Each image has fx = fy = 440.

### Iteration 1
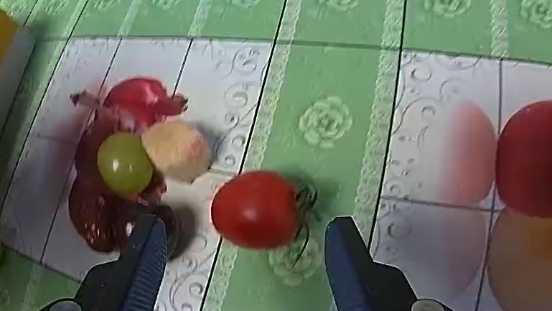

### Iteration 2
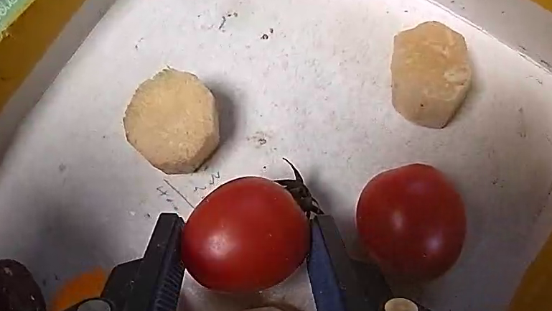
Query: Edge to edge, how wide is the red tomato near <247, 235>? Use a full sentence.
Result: The physical width of the red tomato near <247, 235> comes out to 0.033 meters.
